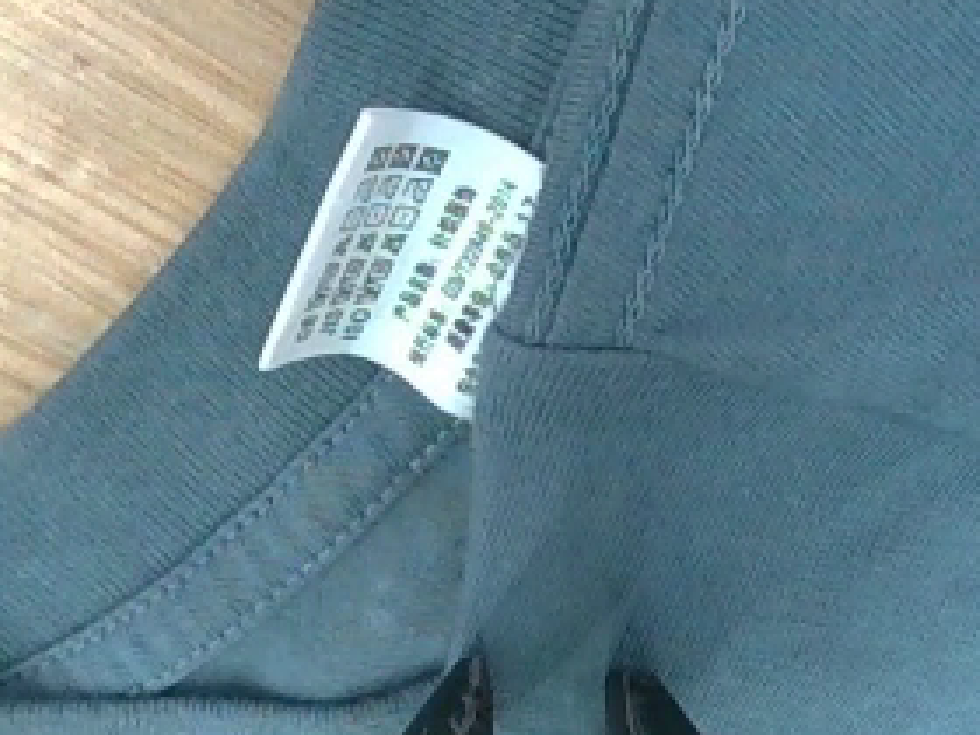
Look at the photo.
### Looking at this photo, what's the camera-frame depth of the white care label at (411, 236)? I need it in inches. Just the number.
5.1

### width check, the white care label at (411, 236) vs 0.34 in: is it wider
Yes

